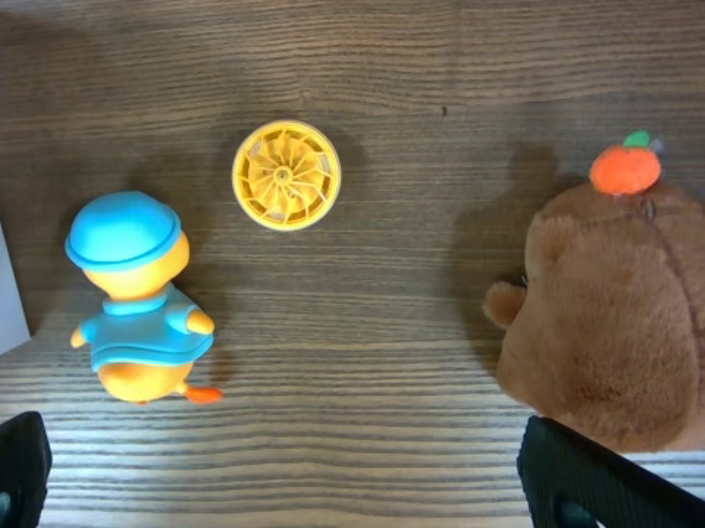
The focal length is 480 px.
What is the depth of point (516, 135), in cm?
23.5
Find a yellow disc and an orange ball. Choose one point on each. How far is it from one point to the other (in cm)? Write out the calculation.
Yellow disc: at (287, 166), depth ≈ 22.4 cm
Orange ball: at (626, 166), depth ≈ 19.1 cm
Difference in the image plane ≈ 13.7 cm
Depth difference = 22.4 − 19.1 = 3.3 cm
Straight-line distance = √(difference in the image plane² + depth difference²) = √(13.7² + 3.3²) = 14.1 cm
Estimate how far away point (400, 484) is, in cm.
27.1
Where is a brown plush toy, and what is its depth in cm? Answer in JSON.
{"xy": [630, 360], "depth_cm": 17.2}
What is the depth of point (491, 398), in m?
0.258
